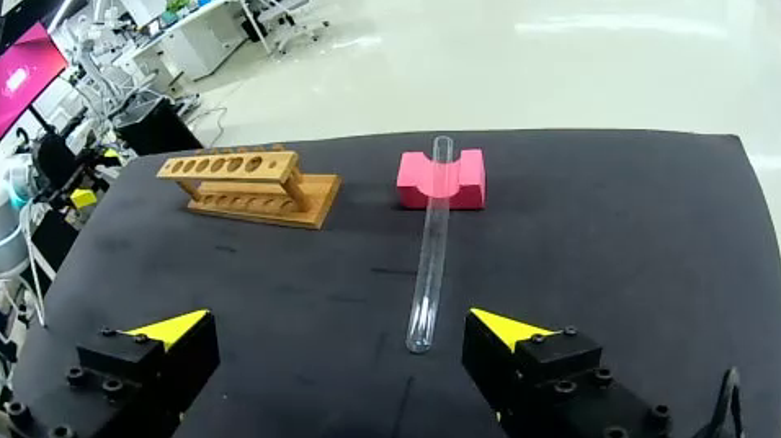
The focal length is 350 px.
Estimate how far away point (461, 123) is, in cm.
156.1
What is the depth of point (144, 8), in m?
4.952
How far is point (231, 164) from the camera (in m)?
0.366
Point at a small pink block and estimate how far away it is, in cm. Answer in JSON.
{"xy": [463, 185], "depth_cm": 29.2}
